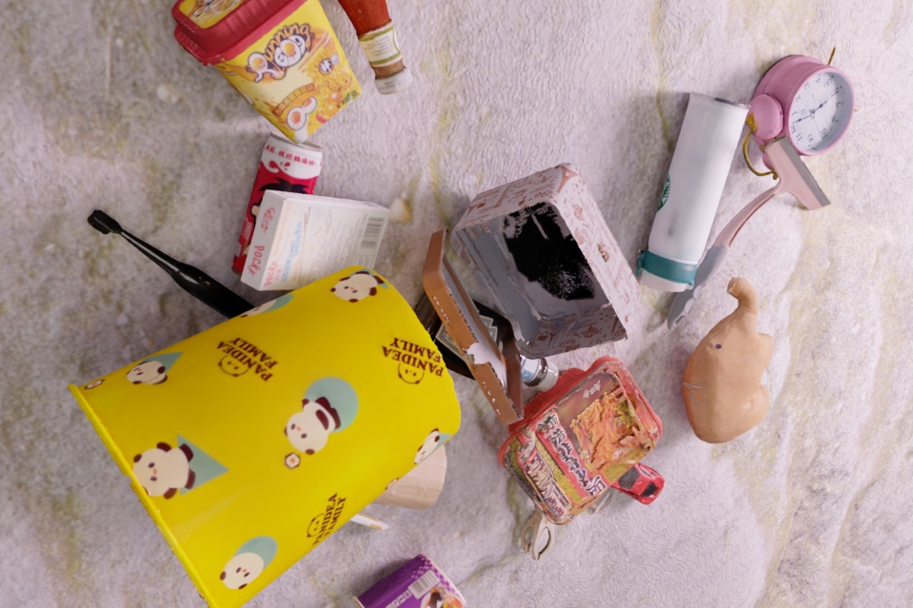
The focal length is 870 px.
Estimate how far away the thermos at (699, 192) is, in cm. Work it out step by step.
Opposite edges: (720, 99), (660, 290)
True size across the line of sight: about 22.9 cm
Size in the image = sqrt((720 - 660)^2 + (290 - 99)^2) = 200 px
Depth = focal length * true size / size in the image = 870 * 22.9 / 200 = 99.6 cm
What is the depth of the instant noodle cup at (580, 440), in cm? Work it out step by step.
Opposite edges: (519, 484), (639, 386)
True size across the line of sight: about 18.6 cm
Size in the image = sqrt((639 - 519)^2 + (484 - 386)^2) = 155 px
Depth = focal length * true size / size in the image = 870 * 18.6 / 155 = 104.4 cm
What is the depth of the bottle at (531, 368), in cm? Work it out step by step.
Opposite edges: (417, 300), (548, 390)
True size across the line of sight: about 17.7 cm
Size in the image = sqrt((548 - 417)^2 + (390 - 300)^2) = 159 px
Depth = focal length * true size / size in the image = 870 * 17.7 / 159 = 96.8 cm
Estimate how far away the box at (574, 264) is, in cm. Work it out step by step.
Opposite edges: (552, 205), (582, 312)
True size across the line of sight: about 12.5 cm
Size in the image = sqrt((582 - 552)^2 + (312 - 205)^2) = 111 px
Depth = focal length * true size / size in the image = 870 * 12.5 / 111 = 98.0 cm
